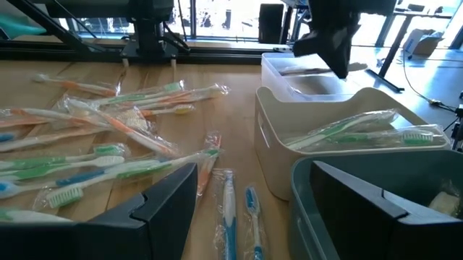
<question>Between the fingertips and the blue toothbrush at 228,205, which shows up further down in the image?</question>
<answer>In the image, the blue toothbrush at 228,205 appears further down.</answer>
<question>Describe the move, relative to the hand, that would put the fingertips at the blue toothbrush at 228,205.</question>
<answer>Go 0.018 metres to the left, 0.107 metres down and 0.109 metres forward.</answer>
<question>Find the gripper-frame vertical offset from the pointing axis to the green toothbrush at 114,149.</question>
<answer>The gripper's vertical error to the green toothbrush at 114,149, expressed in its own frame, is 0.069 metres down.</answer>
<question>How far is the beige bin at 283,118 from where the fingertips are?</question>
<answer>I estimate 0.251 metres.</answer>
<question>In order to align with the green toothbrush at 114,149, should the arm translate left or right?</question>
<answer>left</answer>
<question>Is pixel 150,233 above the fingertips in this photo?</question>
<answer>No.</answer>
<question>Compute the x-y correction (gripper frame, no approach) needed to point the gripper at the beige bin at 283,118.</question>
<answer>In the gripper frame, pointing the fingers straight at the beige bin at 283,118 calls for a shift of 0.060 metres to the right and 0.052 metres down.</answer>
